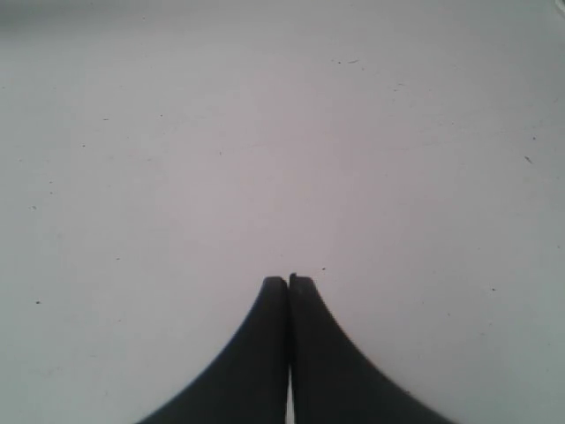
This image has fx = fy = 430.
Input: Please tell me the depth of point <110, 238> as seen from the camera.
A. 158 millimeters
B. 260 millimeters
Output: B
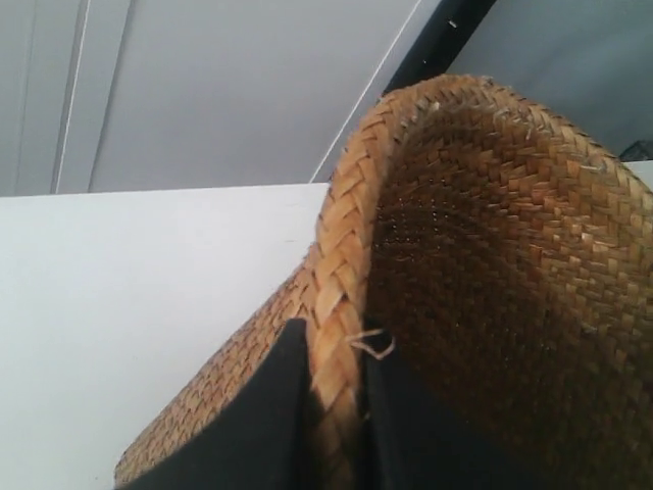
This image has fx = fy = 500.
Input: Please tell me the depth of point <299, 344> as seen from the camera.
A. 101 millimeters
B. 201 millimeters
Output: A
